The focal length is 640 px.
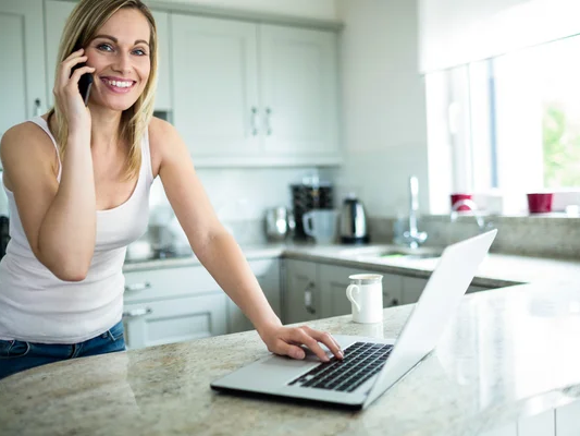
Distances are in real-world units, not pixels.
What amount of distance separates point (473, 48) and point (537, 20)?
1.13ft

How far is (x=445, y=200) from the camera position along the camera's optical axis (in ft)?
10.3

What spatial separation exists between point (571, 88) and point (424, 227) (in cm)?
93

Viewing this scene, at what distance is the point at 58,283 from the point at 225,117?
2.01m

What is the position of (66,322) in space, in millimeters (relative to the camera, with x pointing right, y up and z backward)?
(-482, -224, -1378)

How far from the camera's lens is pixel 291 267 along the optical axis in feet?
10.2

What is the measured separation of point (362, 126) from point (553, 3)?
1.31m

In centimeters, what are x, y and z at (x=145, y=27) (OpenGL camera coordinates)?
(-32, 42, -140)

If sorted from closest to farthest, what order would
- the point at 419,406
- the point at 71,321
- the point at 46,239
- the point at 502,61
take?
1. the point at 419,406
2. the point at 46,239
3. the point at 71,321
4. the point at 502,61

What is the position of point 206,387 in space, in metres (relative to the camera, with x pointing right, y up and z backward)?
(-0.12, -0.25, -0.94)

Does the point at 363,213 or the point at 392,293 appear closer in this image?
the point at 392,293

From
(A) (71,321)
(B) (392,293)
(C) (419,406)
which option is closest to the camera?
(C) (419,406)

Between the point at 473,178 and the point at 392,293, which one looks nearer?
the point at 392,293

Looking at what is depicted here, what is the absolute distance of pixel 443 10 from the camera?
2.94 metres

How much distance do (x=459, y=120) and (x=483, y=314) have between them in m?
1.95

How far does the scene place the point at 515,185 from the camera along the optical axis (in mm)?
2924

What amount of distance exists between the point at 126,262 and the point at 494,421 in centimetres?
225

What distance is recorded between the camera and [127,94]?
1.37 m

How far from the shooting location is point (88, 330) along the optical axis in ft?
4.59

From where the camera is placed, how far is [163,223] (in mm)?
3376

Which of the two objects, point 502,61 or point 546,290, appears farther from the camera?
point 502,61

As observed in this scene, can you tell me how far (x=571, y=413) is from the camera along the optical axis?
105cm

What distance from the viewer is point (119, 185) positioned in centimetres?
142
